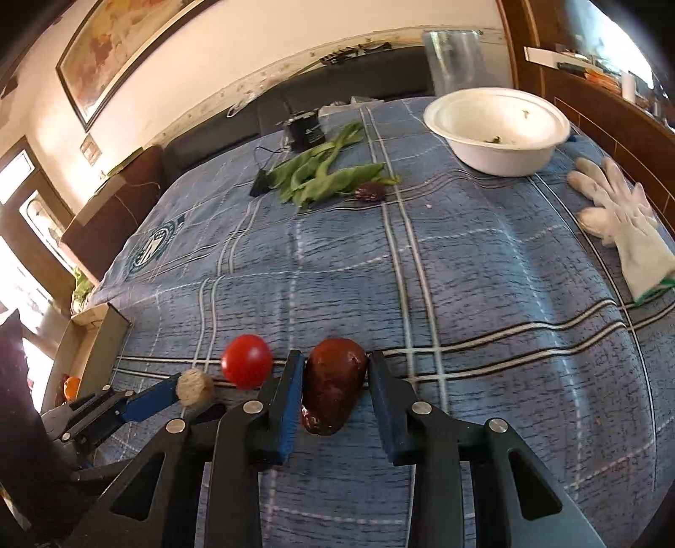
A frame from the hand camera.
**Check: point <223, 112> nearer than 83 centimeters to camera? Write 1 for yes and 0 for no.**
0

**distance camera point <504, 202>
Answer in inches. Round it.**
Roughly 6 inches.

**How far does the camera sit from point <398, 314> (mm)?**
Approximately 142 millimeters.

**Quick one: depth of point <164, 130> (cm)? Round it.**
The depth is 128 centimeters.

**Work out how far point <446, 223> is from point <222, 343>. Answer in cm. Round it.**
Roughly 18 centimeters.

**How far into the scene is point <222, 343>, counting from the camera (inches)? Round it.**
Around 7 inches.

